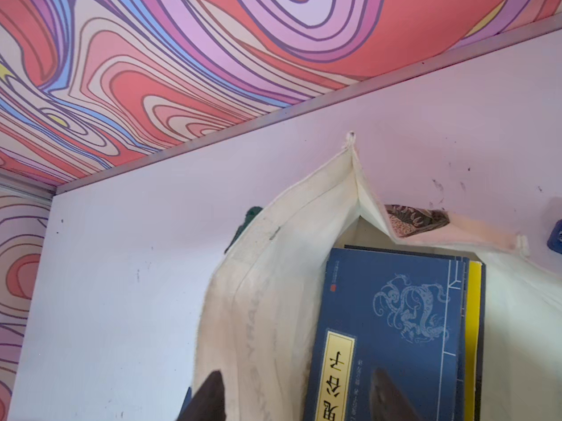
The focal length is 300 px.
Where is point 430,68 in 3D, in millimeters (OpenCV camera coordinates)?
(221, -194, 428)

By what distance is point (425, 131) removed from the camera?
39.4 centimetres

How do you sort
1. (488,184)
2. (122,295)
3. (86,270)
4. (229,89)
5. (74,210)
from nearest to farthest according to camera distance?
(488,184) → (229,89) → (122,295) → (86,270) → (74,210)

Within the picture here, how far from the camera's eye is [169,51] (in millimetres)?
430

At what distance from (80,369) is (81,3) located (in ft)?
1.708

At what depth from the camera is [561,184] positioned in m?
0.308

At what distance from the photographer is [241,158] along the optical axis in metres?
0.520

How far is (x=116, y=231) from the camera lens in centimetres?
59.9

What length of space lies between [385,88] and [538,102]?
0.625 ft

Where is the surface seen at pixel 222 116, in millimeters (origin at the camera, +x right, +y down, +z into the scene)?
(-101, -153, 537)

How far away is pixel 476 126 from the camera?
1.203 feet

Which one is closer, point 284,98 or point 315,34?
point 315,34

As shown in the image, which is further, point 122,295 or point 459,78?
point 122,295

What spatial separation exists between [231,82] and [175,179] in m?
0.203

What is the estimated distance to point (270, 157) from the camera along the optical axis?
0.494 meters

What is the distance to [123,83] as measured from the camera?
0.480 metres

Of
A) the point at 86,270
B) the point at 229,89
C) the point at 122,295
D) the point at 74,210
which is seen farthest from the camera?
the point at 74,210

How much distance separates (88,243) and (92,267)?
5.5 cm

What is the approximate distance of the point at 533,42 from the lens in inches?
14.52

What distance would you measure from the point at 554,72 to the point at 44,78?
0.699 meters

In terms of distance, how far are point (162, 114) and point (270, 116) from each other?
186 millimetres

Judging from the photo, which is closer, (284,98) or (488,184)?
(488,184)

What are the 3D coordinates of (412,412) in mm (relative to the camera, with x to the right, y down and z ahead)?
(33, 47, 71)
